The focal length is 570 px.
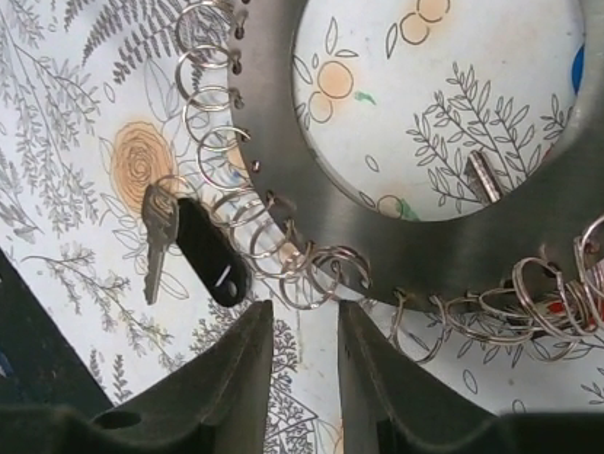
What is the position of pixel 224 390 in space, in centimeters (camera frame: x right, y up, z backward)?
(-1.2, -2.5, -8.6)

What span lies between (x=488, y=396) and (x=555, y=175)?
6.8cm

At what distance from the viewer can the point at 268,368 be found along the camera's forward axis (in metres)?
0.140

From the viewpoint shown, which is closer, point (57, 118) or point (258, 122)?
point (258, 122)

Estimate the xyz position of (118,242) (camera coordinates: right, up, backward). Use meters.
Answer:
(-0.081, -0.007, -0.254)

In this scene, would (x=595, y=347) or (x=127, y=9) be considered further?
(x=127, y=9)

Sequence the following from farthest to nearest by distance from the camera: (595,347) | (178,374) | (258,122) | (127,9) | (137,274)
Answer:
1. (137,274)
2. (127,9)
3. (258,122)
4. (595,347)
5. (178,374)

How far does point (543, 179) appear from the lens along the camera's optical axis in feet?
0.468

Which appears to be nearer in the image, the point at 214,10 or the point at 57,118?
the point at 214,10

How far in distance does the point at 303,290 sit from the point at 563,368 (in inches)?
3.39

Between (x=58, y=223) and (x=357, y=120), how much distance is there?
17.3 centimetres

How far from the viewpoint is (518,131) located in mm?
149

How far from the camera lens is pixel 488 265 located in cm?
15.5

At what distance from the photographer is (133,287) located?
254mm

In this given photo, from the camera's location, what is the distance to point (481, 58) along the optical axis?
0.151 metres

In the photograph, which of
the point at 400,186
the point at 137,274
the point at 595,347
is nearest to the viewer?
the point at 595,347

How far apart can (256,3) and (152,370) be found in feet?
0.535

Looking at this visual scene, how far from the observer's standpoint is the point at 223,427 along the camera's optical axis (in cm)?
7.3

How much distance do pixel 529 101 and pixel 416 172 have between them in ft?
0.119

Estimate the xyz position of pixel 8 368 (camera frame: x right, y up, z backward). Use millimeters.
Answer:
(-176, -85, -341)

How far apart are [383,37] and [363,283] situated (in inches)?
2.92

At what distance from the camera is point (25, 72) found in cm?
27.2

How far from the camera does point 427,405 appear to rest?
0.080 m
